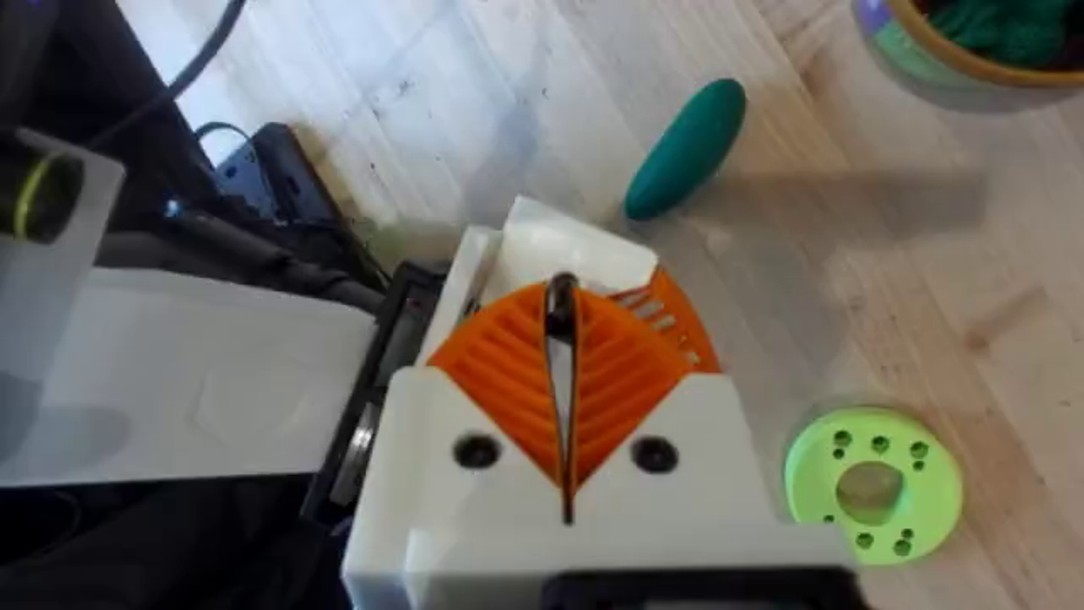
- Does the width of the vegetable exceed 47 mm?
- No.
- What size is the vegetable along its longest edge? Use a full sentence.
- The span of the vegetable along its longest direction is 88 mm.
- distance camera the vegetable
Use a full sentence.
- Along the camera's viewing axis, the vegetable is 328 mm out.
